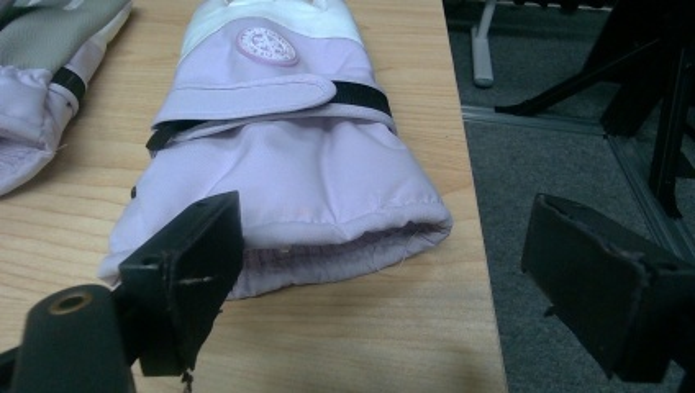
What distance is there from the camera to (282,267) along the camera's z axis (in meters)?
0.128

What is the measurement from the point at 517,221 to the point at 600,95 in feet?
2.661

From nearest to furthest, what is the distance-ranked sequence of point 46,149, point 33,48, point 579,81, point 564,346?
1. point 46,149
2. point 33,48
3. point 564,346
4. point 579,81

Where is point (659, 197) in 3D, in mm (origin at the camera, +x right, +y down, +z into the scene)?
(865, 0, 973)

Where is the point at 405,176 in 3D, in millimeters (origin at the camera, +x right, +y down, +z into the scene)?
(18, -7, 109)

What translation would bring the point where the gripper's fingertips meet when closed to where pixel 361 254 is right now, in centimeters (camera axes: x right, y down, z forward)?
(-0.3, 1.3, 2.2)

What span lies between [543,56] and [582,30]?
0.441m

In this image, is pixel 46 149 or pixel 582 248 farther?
pixel 46 149

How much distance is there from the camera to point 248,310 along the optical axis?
0.405ft

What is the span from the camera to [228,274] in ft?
0.266

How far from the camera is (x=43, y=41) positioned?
202 mm

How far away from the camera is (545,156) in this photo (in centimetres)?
110.0

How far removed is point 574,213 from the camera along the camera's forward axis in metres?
0.086

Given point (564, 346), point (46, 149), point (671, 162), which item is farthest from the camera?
point (671, 162)

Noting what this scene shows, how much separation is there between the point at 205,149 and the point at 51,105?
0.118 meters

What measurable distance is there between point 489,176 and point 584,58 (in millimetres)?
986

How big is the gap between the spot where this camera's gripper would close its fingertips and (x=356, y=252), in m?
0.026

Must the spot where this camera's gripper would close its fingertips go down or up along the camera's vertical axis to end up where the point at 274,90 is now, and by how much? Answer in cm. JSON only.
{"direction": "up", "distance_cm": 4.6}

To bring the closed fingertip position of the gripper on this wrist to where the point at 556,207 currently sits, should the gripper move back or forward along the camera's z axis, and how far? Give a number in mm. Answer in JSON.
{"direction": "back", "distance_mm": 22}

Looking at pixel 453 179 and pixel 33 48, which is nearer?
pixel 453 179

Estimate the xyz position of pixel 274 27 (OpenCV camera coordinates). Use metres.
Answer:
(-0.038, -0.092, 0.191)

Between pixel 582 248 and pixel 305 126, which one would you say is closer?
pixel 582 248

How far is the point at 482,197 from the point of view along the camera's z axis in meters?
0.973

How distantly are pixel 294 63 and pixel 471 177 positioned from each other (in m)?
0.102

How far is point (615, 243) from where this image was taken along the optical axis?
0.240 feet

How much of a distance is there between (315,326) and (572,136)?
1.317 m

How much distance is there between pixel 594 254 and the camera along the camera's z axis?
0.075 m
